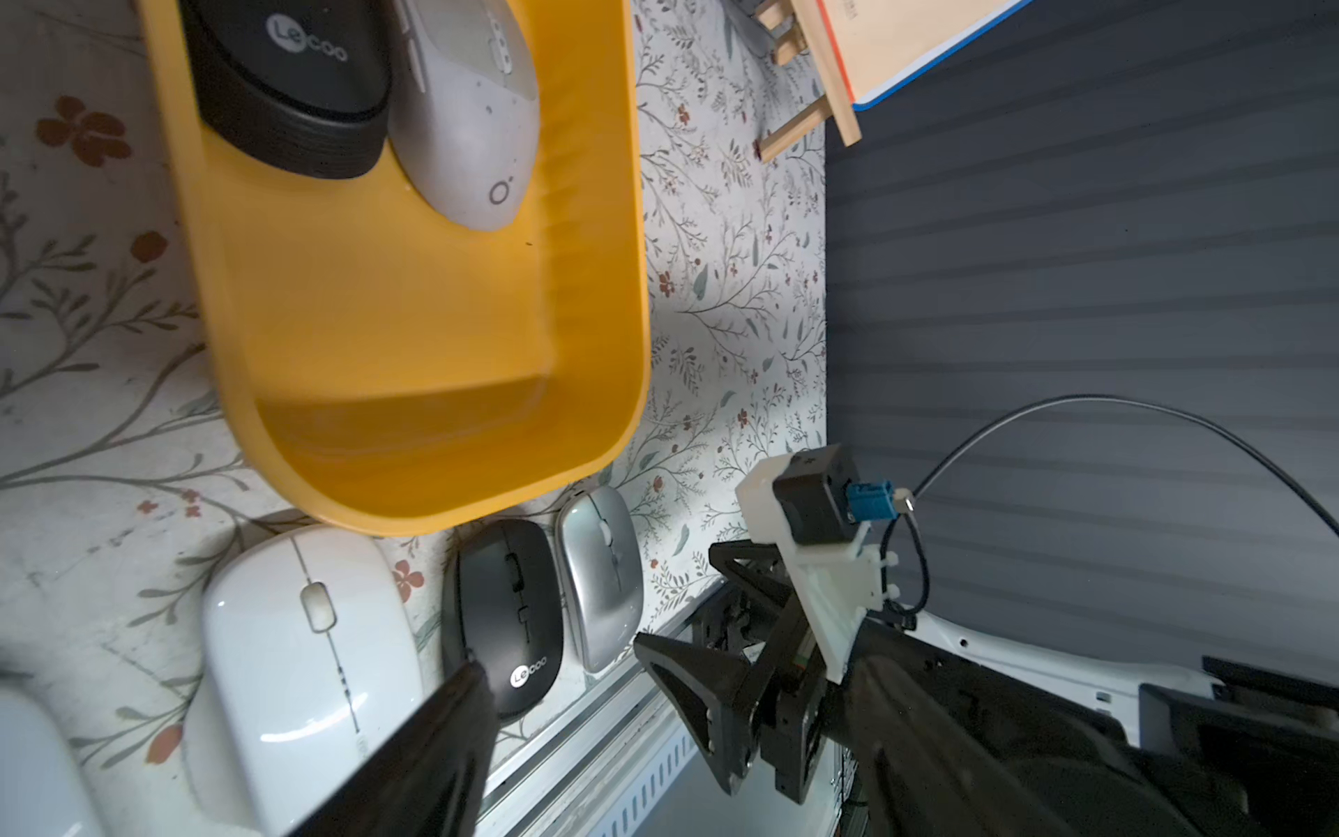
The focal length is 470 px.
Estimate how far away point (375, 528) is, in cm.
13.6
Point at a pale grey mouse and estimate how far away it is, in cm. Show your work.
Pixel: (597, 536)
Endpoints: (582, 494), (621, 651)
Size in pixels = sqrt((621 - 582)^2 + (651 - 494)^2) = 162 px
True size: about 10.2 cm
Distance = focal length * true size / size in pixels = 470 * 10.2 / 162 = 29.6 cm
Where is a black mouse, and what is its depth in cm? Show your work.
Pixel: (499, 591)
Endpoints: (442, 623), (562, 618)
Size in pixels = sqrt((562 - 442)^2 + (623 - 618)^2) = 120 px
True size: about 5.7 cm
Distance = focal length * true size / size in pixels = 470 * 5.7 / 120 = 22.3 cm
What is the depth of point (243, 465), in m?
0.16
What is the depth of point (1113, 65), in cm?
48.7
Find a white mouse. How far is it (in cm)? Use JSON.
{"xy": [314, 681], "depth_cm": 15.4}
